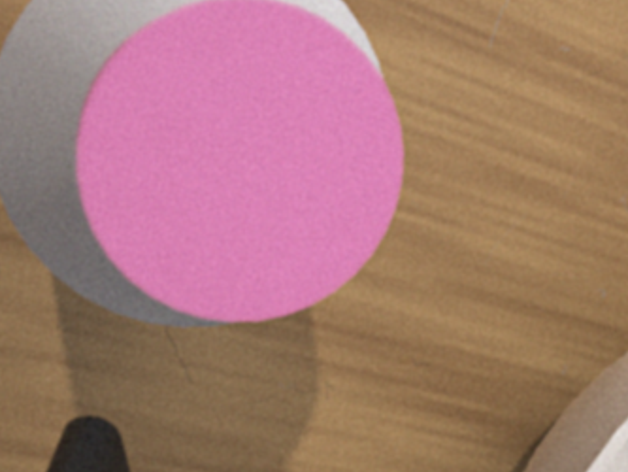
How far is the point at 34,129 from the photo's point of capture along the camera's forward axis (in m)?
0.099

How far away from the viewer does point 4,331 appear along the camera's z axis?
0.185 meters

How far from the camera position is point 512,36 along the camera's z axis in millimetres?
200

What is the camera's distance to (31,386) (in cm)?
18.9

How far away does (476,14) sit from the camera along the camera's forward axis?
0.647ft

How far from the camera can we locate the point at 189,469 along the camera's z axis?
0.200m

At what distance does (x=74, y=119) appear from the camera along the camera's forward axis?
93mm

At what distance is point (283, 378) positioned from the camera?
202 mm

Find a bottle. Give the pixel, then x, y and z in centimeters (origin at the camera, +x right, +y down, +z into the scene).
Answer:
(193,131), at (-1.1, -0.9, 8.0)
